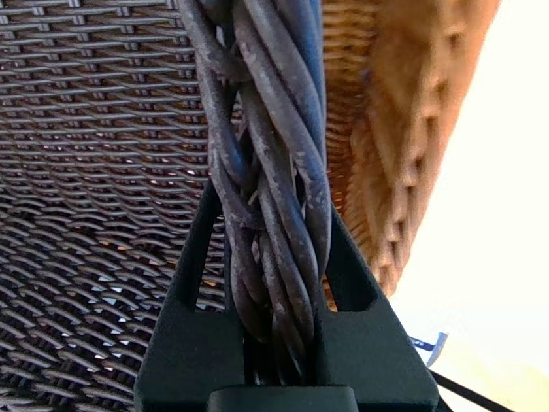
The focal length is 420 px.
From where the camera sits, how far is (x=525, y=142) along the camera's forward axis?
268 mm

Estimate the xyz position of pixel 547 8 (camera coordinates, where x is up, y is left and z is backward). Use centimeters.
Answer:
(10.1, -13.7, -23.1)

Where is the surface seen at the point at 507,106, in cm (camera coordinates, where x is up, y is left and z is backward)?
(5.7, -13.3, -26.0)

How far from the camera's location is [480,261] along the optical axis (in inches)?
12.42

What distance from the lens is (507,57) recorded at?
247mm

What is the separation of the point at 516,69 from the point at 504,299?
0.534 ft

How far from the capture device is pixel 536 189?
280mm

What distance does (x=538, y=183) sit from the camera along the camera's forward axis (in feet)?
0.912

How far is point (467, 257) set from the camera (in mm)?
316

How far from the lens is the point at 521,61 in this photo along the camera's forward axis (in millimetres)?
247

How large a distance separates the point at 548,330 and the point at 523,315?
1.8cm

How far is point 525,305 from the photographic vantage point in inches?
12.62

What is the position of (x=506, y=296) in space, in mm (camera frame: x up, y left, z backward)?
(-64, -162, -322)

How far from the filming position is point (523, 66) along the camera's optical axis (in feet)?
0.812
